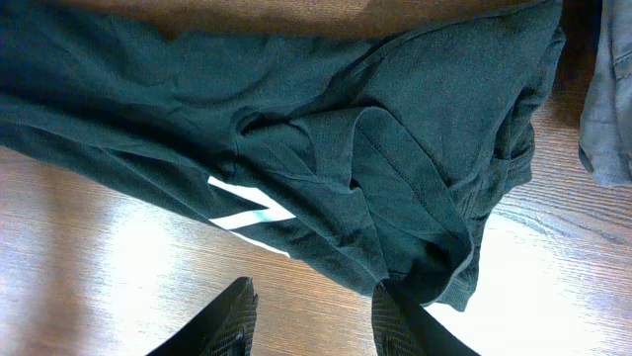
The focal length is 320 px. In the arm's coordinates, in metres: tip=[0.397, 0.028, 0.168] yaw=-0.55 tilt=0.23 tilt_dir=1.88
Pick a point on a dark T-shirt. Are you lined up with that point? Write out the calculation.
Dark T-shirt: at (341, 147)
Where the gripper would land: (345, 180)
Offset right in the picture ≈ -0.004 m
Offset up in the picture ≈ 0.022 m
Picture right, in the arm's axes = (cos(yaw), sin(yaw)) = (cos(-0.55), sin(-0.55)) = (0.853, -0.523)
Picture up, in the arm's axes = (-sin(yaw), cos(yaw)) = (0.523, 0.853)
Move = offset right · picture right + offset up · picture up = -0.004 · (0.853, -0.523) + 0.022 · (0.523, 0.853) = (0.008, 0.021) m
Target = tip + move = (0.397, 0.028) + (0.008, 0.021) = (0.405, 0.049) m
Distance to move = √(0.008² + 0.021²) = 0.022 m
Lined up (within 0.02 m)? 0.022 ≥ 0.02, so no
